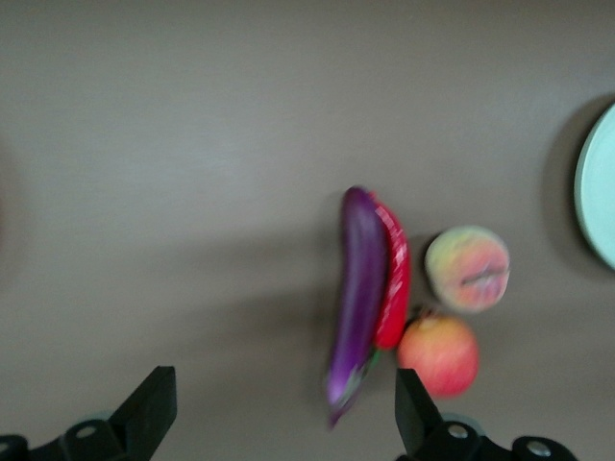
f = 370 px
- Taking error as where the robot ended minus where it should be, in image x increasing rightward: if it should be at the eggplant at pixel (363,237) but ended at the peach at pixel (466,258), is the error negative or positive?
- positive
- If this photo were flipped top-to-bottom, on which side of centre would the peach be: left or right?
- right
